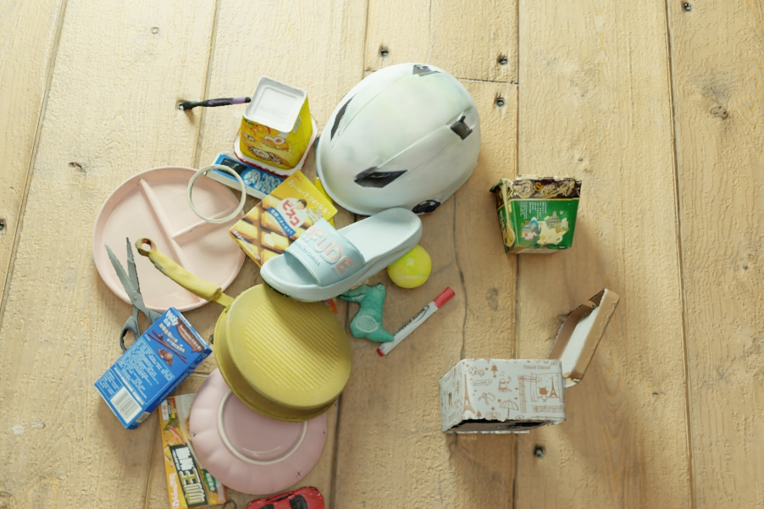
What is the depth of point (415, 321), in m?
1.125
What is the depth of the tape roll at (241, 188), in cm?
114.3
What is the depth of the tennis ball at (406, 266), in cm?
113.4
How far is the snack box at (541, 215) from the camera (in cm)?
114.7
